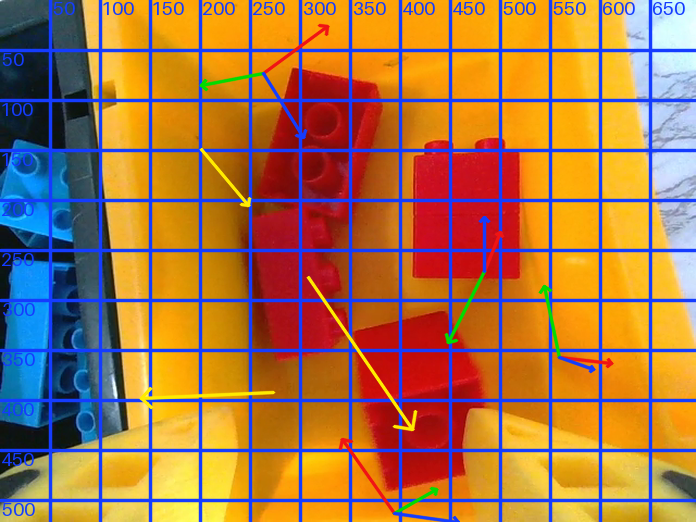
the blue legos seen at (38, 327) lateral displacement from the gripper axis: Left 12 cm
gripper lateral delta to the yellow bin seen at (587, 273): Right 6 cm
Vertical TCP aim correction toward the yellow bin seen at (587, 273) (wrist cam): Up
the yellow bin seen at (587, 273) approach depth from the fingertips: 2 cm
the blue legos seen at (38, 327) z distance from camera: 16 cm
